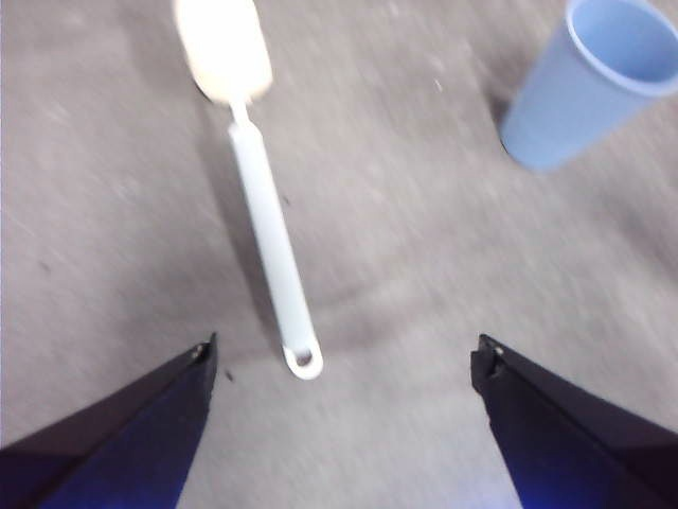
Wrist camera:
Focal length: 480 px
Question: Could you estimate how far the brush at <266, 203> is from the camera, in cm?
Answer: 29.7 cm

Question: What's the z-distance of the spot at pixel <606, 356> from the camera, in cm?
Answer: 32.3 cm

Question: Give me the depth of the spot at pixel <623, 432>. Use cm.
Answer: 6.7 cm

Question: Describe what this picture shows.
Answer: A wrist-camera view shows two dark gripper fingers over a grayish surface with a blue cup and a white-handled utensil with a cream-colored head lying on it.

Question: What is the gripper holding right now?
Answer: Nothing

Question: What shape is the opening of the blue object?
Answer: Round

Question: how far between the spot at pixel <368, 94> and the brush at <266, 203>
Use cm.
Answer: 14.2 cm

